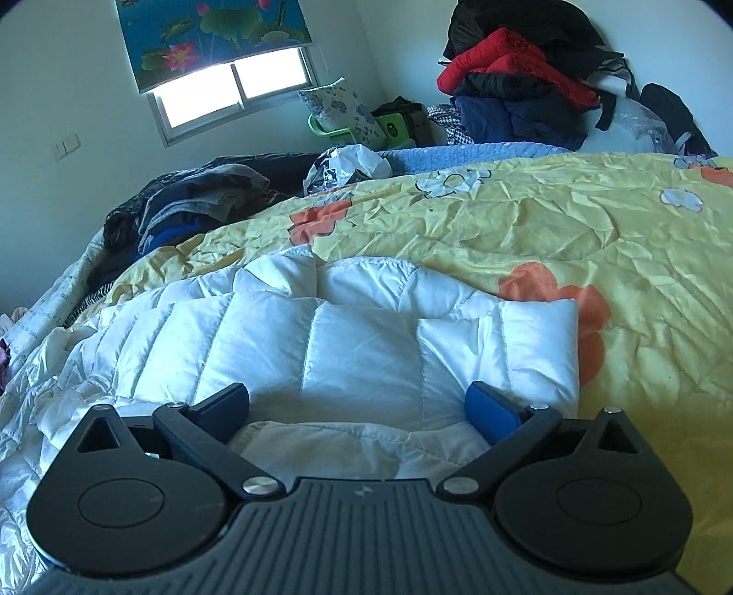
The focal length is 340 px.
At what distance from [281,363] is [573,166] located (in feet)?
1.367

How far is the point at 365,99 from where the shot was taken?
2.253 metres

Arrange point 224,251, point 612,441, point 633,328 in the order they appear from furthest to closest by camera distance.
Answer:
point 224,251, point 633,328, point 612,441

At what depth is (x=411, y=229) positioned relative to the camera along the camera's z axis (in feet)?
1.044

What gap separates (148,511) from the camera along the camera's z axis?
0.043 meters

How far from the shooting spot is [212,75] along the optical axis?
1.586 m

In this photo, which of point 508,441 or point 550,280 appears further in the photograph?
point 550,280

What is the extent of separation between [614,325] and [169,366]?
0.245m

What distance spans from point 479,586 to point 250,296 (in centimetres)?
18.2

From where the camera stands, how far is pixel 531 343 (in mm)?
136

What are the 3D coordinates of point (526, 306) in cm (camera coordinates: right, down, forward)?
(8.0, 0.0, 15.4)

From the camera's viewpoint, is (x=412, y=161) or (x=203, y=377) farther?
(x=412, y=161)

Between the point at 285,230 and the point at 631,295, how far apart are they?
0.388 m

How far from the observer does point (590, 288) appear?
169mm

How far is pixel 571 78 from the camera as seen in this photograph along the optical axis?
919 millimetres

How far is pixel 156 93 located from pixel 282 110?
83.5 cm

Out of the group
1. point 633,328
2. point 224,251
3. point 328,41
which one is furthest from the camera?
point 328,41

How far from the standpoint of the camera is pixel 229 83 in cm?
167.0

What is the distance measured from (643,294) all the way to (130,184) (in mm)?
2118

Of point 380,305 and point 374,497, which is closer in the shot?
point 374,497

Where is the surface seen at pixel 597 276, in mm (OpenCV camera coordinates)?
(146, -19, 175)

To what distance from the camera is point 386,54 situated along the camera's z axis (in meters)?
2.050

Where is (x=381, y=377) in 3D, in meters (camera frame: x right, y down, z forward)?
(0.008, 0.031, 0.147)
